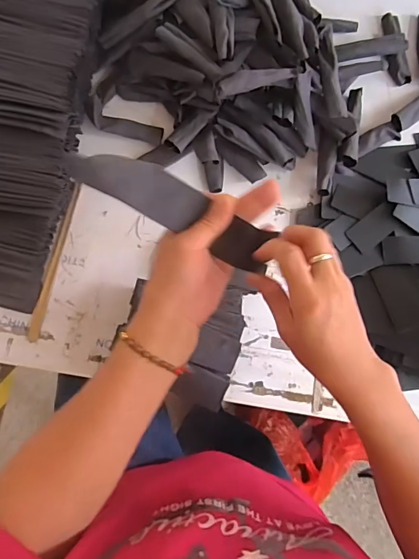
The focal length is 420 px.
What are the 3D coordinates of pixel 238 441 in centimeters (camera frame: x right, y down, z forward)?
(6.0, 31.7, 89.5)

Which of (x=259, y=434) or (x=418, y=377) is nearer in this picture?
(x=418, y=377)

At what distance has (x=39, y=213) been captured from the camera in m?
0.600

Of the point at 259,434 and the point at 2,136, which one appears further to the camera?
the point at 259,434

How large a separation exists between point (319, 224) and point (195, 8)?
1.259 feet

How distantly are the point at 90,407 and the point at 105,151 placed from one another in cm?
45.6

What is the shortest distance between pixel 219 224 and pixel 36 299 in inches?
15.30

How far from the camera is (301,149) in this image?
2.228ft

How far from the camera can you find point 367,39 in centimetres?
72.1

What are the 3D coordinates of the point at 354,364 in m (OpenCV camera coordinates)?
(0.116, 0.065, 0.341)

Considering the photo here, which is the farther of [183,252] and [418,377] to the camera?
[418,377]

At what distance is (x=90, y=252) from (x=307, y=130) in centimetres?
39.6

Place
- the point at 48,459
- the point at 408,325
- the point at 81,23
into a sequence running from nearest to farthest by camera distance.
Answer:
the point at 48,459, the point at 81,23, the point at 408,325

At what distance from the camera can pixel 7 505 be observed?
0.338 metres

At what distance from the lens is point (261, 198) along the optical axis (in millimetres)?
385

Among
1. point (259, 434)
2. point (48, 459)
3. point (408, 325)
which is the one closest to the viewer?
point (48, 459)

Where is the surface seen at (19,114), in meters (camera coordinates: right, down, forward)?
(-0.260, -0.228, 0.562)

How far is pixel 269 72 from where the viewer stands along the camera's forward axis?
0.567 meters

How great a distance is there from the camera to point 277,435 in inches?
48.70

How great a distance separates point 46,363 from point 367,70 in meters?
0.726

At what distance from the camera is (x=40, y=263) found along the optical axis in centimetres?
62.9

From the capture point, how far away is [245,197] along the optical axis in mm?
381

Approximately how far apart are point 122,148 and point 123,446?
0.480 metres
